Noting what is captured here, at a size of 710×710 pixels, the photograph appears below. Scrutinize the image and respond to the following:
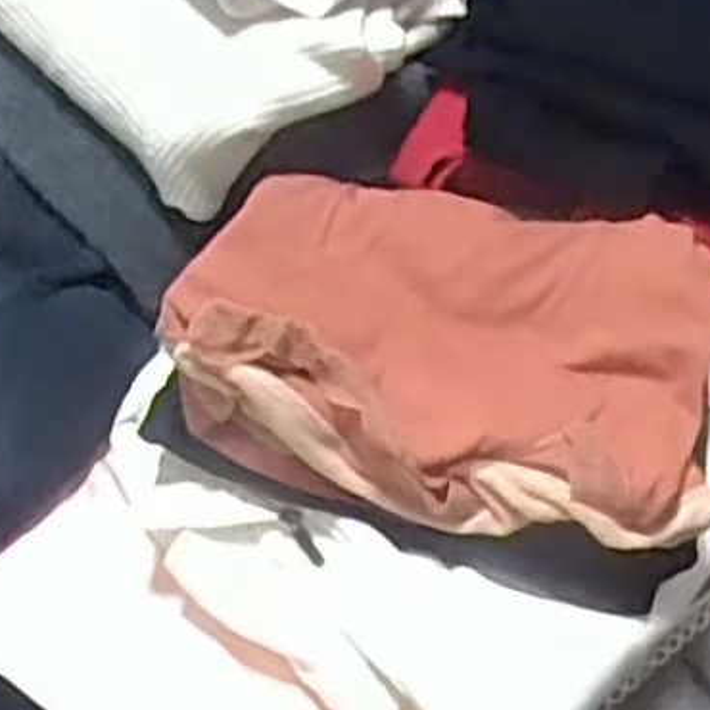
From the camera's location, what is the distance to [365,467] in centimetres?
63.3

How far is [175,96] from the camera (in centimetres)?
78.5

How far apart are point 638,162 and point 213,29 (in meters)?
0.281

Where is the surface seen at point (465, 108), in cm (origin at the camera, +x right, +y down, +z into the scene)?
(6.9, -15.5, 79.0)

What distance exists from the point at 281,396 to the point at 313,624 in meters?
0.118

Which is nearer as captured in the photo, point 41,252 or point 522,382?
point 522,382

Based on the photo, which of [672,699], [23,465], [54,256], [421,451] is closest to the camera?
[421,451]

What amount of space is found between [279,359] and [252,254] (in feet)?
0.249

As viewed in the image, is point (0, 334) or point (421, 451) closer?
point (421, 451)

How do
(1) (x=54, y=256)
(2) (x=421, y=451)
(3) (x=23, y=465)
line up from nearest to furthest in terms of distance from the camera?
(2) (x=421, y=451) → (3) (x=23, y=465) → (1) (x=54, y=256)

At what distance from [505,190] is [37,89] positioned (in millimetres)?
351

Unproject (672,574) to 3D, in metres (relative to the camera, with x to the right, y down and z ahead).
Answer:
(0.160, 0.111, 0.637)

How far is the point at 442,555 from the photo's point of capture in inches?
25.45

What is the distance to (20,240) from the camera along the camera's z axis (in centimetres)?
87.7

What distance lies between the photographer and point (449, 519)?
2.067ft

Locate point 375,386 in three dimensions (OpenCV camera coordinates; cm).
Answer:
(1.0, 1.6, 64.5)

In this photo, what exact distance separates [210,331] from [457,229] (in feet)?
0.579

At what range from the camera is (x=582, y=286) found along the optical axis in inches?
26.77

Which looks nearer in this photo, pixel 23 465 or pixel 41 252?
pixel 23 465

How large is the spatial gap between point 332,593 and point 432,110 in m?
0.350

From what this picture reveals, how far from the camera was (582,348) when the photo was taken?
26.30 inches

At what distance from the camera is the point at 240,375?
24.52 inches

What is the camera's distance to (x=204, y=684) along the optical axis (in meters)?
0.780
